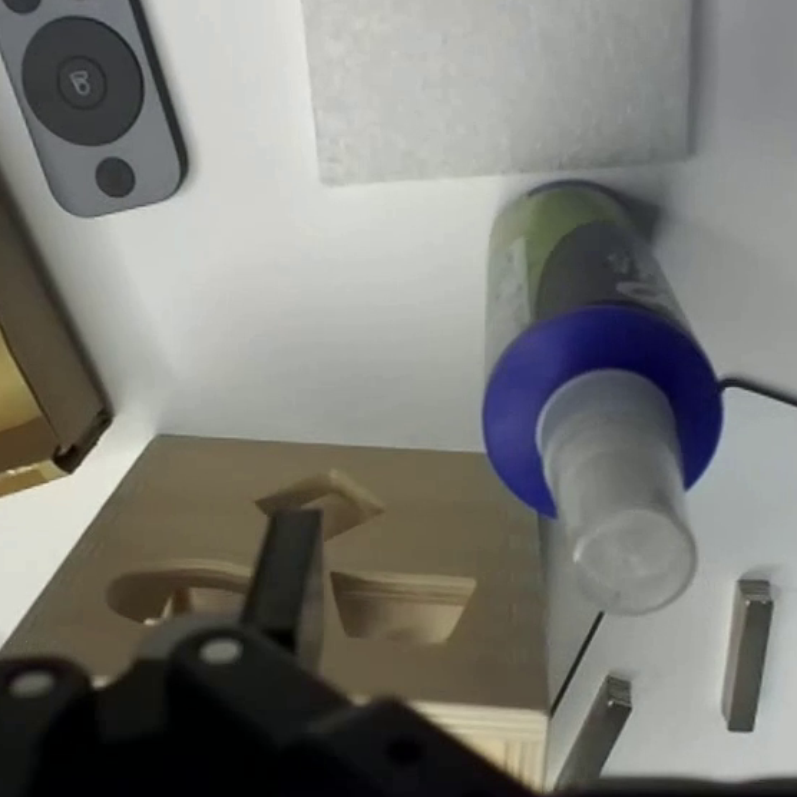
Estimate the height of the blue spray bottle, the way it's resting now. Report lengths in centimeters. It stands 19 centimetres high.
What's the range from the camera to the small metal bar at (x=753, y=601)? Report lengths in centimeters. It's about 38 centimetres away.
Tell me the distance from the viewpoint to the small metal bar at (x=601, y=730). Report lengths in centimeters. Somewhere near 42 centimetres.
